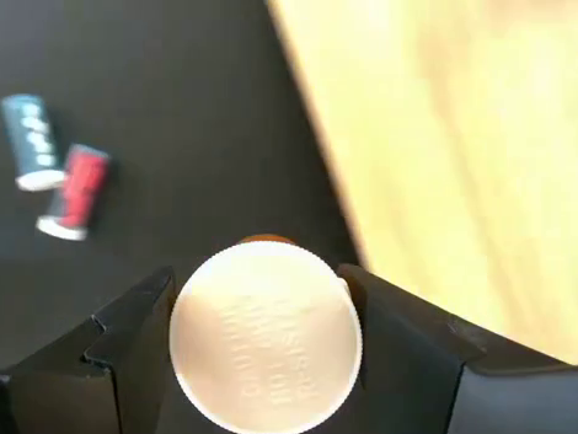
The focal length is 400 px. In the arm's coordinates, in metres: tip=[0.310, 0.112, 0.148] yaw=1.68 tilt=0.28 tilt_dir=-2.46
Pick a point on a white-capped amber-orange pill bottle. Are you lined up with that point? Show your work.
White-capped amber-orange pill bottle: at (266, 338)
Spot straight below the gripper: (268, 289)
Offset right in the image ~ 0.000 m
Offset up in the image ~ -0.006 m
Image right, in the arm's axes = (cos(yaw), sin(yaw)) = (cos(1.68), sin(1.68)) = (-0.109, 0.994)
Image up, in the arm's axes = (-sin(yaw), cos(yaw)) = (-0.994, -0.109)
Move = offset right * image right + offset up * image up = 0.000 * (-0.109, 0.994) + (-0.006) * (-0.994, -0.109) = (0.006, 0.001) m
Goal = tip + move = (0.310, 0.112) + (0.006, 0.001) = (0.316, 0.113) m
Length of the move = sqrt(0.006**2 + 0.001**2) = 0.006 m
Lined up (within 0.02 m)? 0.006 < 0.02, so yes
